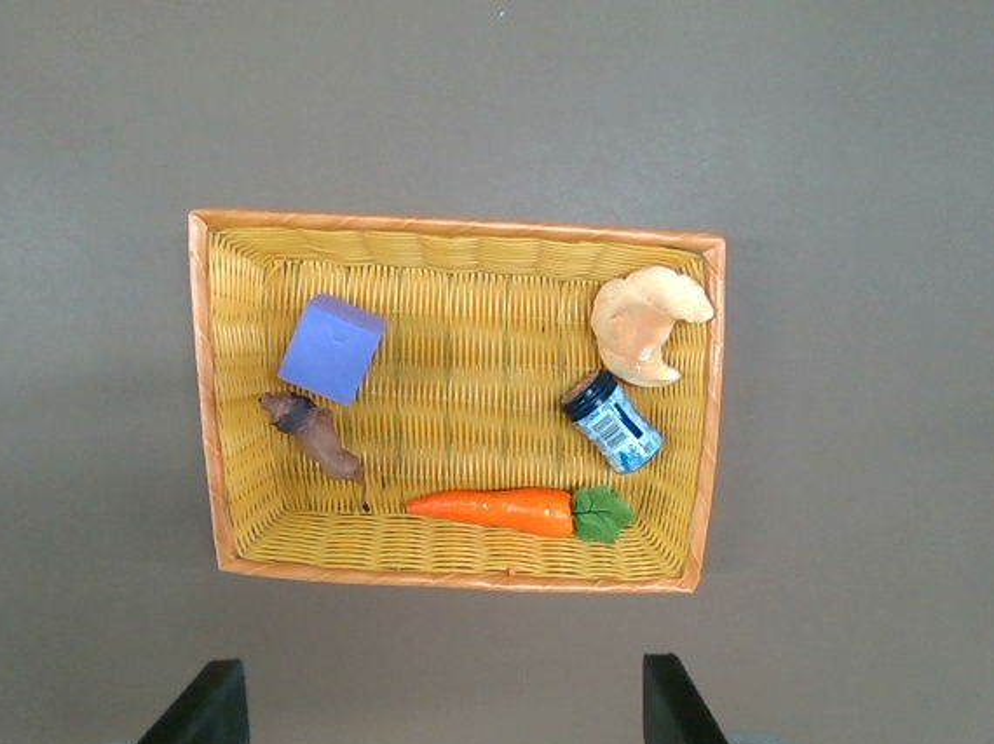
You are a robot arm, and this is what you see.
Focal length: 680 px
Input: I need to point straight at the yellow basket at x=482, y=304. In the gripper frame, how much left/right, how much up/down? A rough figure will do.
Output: 1 cm right, 11 cm up
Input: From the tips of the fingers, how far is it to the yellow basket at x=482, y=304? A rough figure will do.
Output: 42 cm
